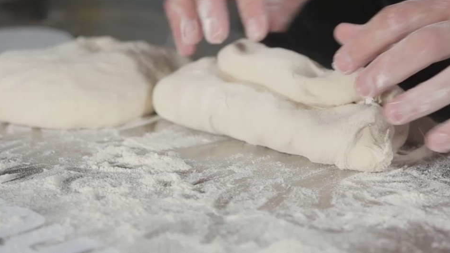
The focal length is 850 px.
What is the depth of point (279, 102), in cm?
57.5
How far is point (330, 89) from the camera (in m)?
0.56
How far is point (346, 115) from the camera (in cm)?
55.5
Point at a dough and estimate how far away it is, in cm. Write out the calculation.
Position in the image: (280, 108)
Endpoints: (163, 79), (405, 141)
Size in pixels = √((405 - 163)² + (141 - 79)²) = 250 px
Actual size ≈ 17.0 cm
Distance from the camera = focal length · actual size / size in pixels = 850 · 17.0 / 250 = 57.8 cm
